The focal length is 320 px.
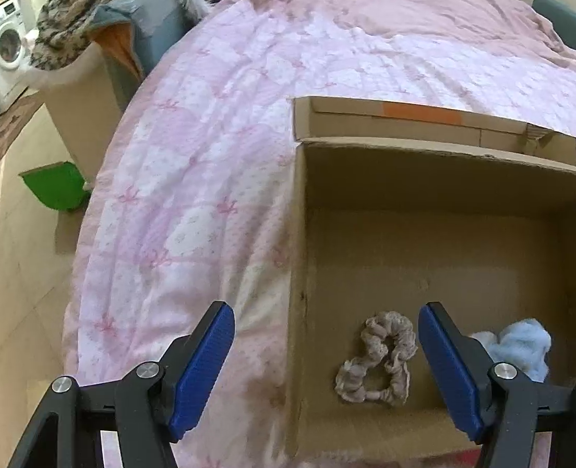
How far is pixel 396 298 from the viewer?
0.846 feet

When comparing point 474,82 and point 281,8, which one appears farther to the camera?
point 281,8

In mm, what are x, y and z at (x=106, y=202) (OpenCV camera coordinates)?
(-196, -31, 304)

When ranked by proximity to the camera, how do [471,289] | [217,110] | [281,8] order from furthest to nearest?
[281,8] → [217,110] → [471,289]

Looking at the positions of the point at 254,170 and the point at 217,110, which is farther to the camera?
the point at 217,110

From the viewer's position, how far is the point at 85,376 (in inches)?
9.45

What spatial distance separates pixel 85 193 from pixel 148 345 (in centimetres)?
89.9

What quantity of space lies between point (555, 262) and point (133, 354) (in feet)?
1.413

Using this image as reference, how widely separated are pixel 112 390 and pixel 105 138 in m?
0.806

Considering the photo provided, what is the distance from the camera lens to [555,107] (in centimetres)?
49.7

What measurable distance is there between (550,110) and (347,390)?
27.24 inches

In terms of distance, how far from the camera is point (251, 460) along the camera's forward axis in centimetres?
20.3

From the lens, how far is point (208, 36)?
45.7 cm

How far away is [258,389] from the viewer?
0.232 m

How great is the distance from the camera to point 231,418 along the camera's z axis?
218mm

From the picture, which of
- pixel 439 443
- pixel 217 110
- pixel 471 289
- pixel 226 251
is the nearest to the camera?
pixel 439 443

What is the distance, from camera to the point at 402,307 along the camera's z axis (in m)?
0.255

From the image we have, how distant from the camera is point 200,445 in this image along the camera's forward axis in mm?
210

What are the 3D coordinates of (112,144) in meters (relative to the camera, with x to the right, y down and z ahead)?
(-0.216, -0.104, 0.340)

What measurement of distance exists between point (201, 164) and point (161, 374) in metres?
0.316

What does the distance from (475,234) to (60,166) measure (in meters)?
1.056

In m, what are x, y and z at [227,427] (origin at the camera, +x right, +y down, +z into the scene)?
(-0.051, 0.150, 0.215)

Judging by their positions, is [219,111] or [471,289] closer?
[471,289]
